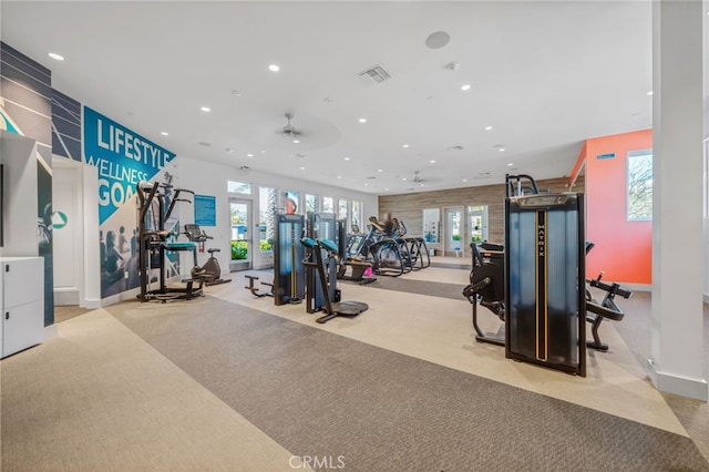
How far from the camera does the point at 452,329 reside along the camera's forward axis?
3.57m

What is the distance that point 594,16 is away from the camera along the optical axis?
2627 millimetres

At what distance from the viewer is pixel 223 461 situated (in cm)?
151

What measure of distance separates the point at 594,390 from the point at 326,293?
2.99 m

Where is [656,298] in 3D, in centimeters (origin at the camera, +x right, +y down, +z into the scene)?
(254, 53, 227)

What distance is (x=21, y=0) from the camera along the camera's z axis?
245 cm

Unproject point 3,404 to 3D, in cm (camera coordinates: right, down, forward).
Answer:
(-263, 127, 202)

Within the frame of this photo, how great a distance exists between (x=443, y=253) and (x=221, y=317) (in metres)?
12.2

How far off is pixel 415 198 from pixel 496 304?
12.6m

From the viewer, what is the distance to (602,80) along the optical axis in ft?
12.3

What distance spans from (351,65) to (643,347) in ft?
15.3

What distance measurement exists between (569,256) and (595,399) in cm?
111

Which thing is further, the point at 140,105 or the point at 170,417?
the point at 140,105

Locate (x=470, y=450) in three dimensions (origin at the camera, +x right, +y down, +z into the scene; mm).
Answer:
(675, 1251, 1571)

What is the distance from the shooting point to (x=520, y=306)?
2592 millimetres

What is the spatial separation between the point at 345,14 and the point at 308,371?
341 cm

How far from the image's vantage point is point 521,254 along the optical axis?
8.46 ft

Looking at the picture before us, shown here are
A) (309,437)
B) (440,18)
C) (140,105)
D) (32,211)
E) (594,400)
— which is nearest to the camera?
(309,437)

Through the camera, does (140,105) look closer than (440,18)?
No

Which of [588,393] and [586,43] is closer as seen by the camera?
[588,393]

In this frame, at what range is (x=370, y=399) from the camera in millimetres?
2068

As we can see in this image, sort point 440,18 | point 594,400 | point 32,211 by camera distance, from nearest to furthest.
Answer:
point 594,400 → point 440,18 → point 32,211

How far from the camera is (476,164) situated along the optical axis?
8.72 m
